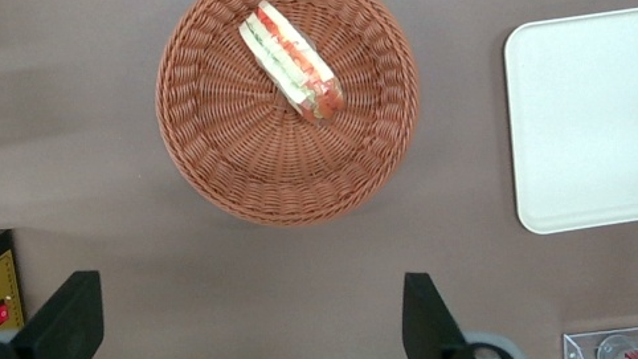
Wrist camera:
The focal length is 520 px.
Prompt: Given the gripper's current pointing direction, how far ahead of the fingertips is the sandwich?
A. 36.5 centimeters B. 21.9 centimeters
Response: A.

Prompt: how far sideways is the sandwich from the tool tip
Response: right: 1.3 centimeters

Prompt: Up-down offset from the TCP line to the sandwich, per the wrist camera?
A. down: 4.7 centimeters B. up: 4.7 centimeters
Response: B.

